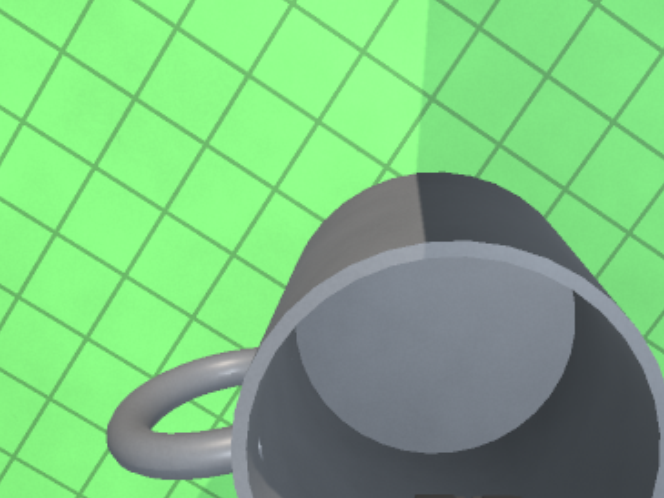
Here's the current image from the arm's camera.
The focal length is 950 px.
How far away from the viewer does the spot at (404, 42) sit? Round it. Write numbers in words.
Ten inches.
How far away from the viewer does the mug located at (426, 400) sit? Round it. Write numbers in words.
Eleven inches.
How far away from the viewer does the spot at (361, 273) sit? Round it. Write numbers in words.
Seven inches.
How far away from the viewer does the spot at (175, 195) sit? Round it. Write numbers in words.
Eleven inches.
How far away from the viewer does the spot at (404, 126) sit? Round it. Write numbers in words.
Ten inches.
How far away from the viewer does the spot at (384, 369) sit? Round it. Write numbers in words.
Eleven inches.
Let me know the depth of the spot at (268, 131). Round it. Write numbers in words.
Eleven inches.
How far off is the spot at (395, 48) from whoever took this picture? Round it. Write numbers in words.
Ten inches.
